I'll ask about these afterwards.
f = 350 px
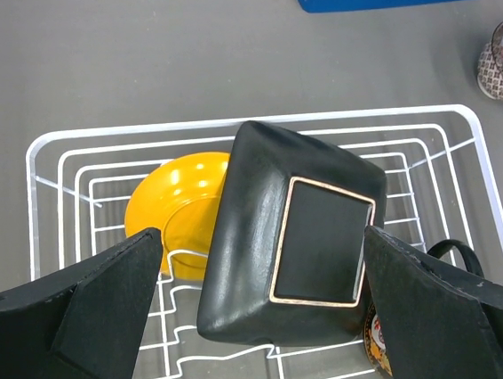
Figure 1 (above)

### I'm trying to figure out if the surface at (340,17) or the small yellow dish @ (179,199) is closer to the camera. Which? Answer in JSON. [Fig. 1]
{"estimate": "small yellow dish @ (179,199)"}

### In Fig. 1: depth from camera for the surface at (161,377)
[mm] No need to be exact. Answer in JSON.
{"estimate_mm": 350}

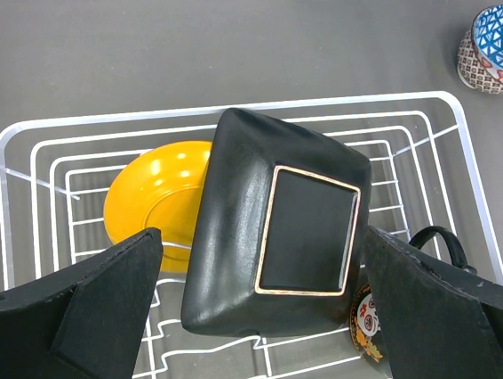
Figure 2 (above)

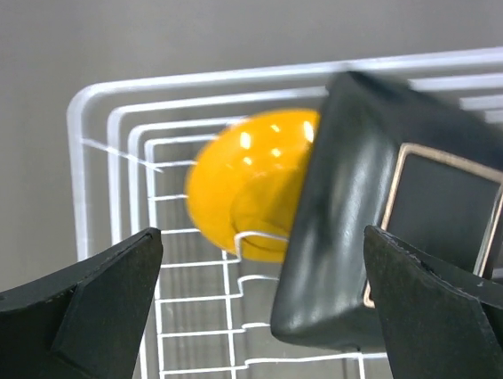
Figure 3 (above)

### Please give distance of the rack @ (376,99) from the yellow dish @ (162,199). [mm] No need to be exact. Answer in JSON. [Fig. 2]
{"estimate_mm": 213}

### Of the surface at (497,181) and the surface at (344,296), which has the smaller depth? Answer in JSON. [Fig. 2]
{"estimate": "surface at (344,296)"}

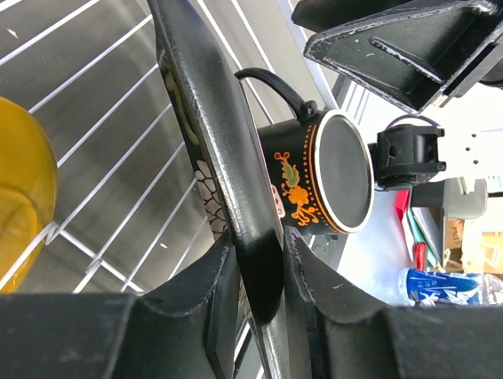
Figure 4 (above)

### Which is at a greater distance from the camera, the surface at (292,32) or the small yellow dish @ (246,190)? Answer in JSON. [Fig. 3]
{"estimate": "surface at (292,32)"}

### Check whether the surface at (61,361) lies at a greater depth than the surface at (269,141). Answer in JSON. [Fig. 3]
{"estimate": false}

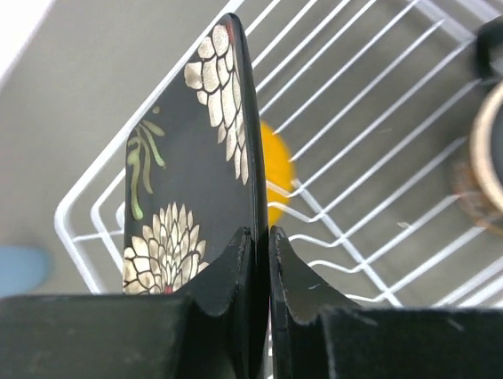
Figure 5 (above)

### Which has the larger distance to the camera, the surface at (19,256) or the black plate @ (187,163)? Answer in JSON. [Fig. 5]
{"estimate": "surface at (19,256)"}

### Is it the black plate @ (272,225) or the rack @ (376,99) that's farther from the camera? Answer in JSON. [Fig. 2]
{"estimate": "rack"}

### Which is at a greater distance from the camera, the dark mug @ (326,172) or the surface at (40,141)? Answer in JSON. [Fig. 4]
{"estimate": "dark mug @ (326,172)"}

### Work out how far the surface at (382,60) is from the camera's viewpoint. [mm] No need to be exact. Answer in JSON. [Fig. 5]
{"estimate_mm": 330}

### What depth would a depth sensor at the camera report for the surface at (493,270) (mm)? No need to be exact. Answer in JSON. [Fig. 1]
{"estimate_mm": 424}

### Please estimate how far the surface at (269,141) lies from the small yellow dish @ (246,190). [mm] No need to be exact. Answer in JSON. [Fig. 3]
{"estimate_mm": 37}

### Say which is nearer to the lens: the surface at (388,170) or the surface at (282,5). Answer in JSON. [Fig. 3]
{"estimate": "surface at (388,170)"}

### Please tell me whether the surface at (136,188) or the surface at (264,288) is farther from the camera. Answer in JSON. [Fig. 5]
{"estimate": "surface at (136,188)"}

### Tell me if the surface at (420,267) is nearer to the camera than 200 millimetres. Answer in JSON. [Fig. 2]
{"estimate": true}

